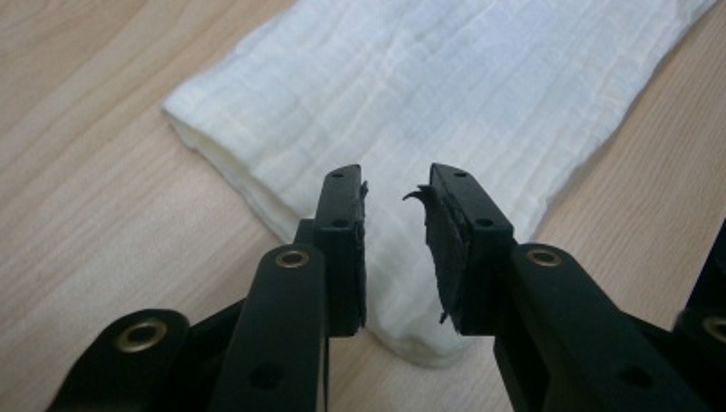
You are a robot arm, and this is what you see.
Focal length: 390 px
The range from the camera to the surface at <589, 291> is 6.3 cm.
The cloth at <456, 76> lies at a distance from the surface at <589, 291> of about 13.4 cm.
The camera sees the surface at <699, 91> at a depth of 19.0 cm.
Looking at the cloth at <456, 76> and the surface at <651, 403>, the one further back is the cloth at <456, 76>.
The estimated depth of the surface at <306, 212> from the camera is 14.5 cm.
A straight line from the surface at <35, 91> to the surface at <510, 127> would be 19.1 cm long.
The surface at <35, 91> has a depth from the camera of 15.1 cm.
